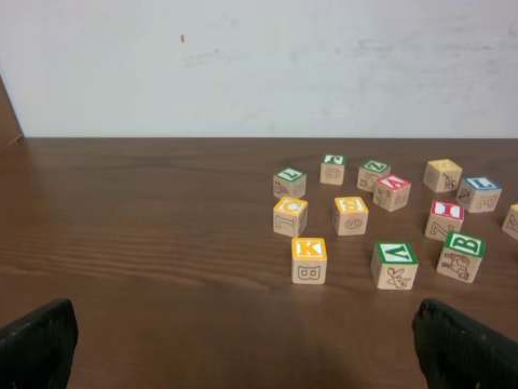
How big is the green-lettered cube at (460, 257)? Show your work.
Real size: about 4.0 cm
Edges: (454, 277), (468, 235)
Apparent size = sqrt((468 - 454)^2 + (277 - 235)^2) = 44 px
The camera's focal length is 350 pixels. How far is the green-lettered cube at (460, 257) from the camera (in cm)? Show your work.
Distance from the camera = focal length * real size / apparent size = 350 * 4.0 / 44 = 31.8 cm
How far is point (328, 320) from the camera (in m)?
0.29
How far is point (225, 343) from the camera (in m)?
0.27
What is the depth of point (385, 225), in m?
0.39
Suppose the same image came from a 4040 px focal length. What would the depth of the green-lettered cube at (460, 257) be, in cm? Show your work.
Distance from the camera = focal length * real size / apparent size = 4040 * 4.0 / 44 = 367.3 cm
